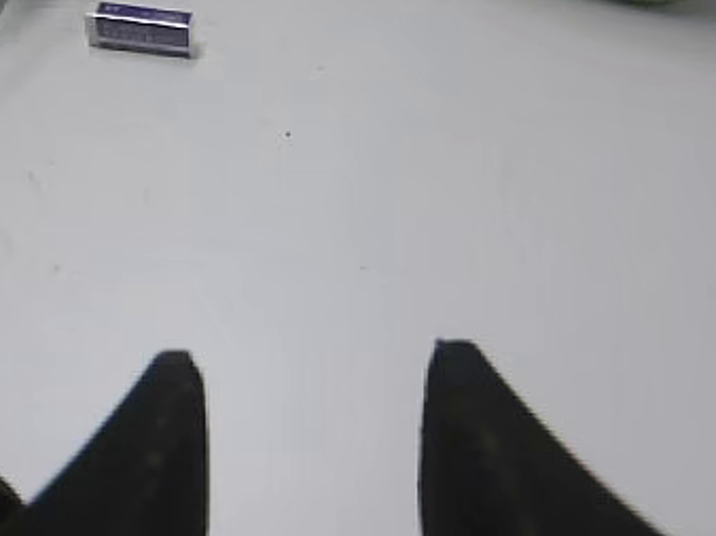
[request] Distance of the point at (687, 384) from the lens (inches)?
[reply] Approximately 15.1in.
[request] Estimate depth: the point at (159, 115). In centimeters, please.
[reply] Approximately 44.1cm.
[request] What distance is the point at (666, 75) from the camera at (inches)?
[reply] Approximately 18.8in.
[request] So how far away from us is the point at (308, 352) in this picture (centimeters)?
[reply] Approximately 37.9cm.
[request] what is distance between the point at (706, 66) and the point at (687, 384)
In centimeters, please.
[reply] Approximately 17.4cm.
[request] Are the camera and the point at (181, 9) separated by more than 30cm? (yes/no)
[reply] Yes.
